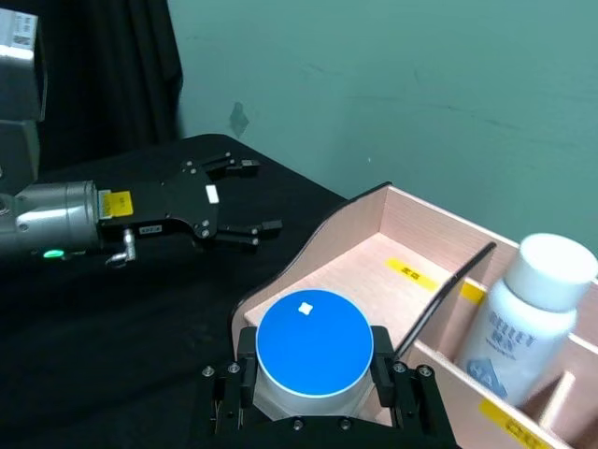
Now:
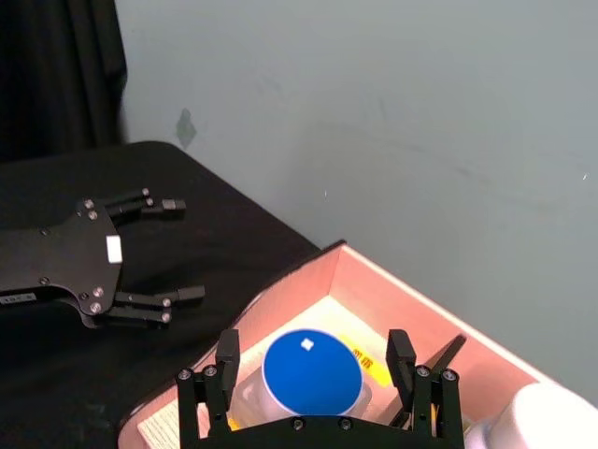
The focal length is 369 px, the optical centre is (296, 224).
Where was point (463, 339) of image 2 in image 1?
[494, 244]
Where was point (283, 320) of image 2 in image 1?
[344, 248]
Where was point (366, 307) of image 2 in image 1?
[412, 235]
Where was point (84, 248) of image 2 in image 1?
[191, 194]
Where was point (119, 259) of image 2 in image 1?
[216, 201]
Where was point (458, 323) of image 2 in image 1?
[490, 233]
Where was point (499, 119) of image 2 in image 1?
[519, 70]
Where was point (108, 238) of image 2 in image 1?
[207, 186]
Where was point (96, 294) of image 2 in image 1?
[204, 224]
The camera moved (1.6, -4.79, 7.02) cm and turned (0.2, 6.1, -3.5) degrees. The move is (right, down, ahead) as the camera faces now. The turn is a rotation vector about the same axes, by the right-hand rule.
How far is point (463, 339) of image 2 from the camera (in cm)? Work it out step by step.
In image 1: (494, 244)
Lens distortion: small
Without the rotation = (494, 244) rotated by (-0.2, -6.1, 3.5) degrees = (445, 255)
Shift in y = 255 - 339 = -84 px
Pixels from centre = 255 - 224 = 31 px
Depth = (focal length * move down - pixels from centre * move ahead) / shift = (369 * (-4.79) - 31 * 7.02) / (-84) = (-1767.51 - 217.62) / (-84) = -1985.13 / (-84) = 23.6 cm
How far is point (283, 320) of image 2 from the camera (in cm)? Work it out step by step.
In image 1: (344, 248)
Lens distortion: small
Without the rotation = (344, 248) rotated by (-0.2, -6.1, 3.5) degrees = (303, 251)
Shift in y = 251 - 320 = -69 px
Pixels from centre = 251 - 224 = 27 px
Depth = (focal length * move down - pixels from centre * move ahead) / shift = (369 * (-4.79) - 27 * 7.02) / (-69) = (-1767.51 - 189.54) / (-69) = -1957.05 / (-69) = 28.4 cm
